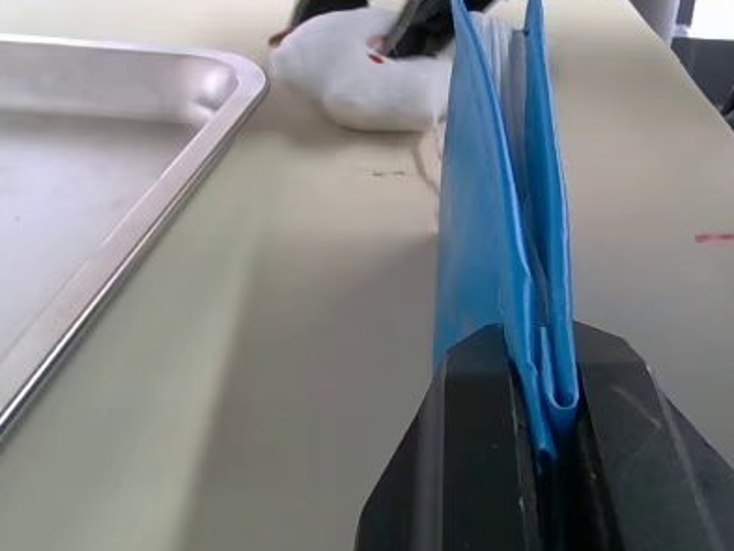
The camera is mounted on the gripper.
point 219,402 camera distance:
19.7 cm.
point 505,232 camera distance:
8.9 cm.
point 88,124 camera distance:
34.2 cm.
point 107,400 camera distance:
19.9 cm.
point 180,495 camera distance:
17.3 cm.
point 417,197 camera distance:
27.8 cm.
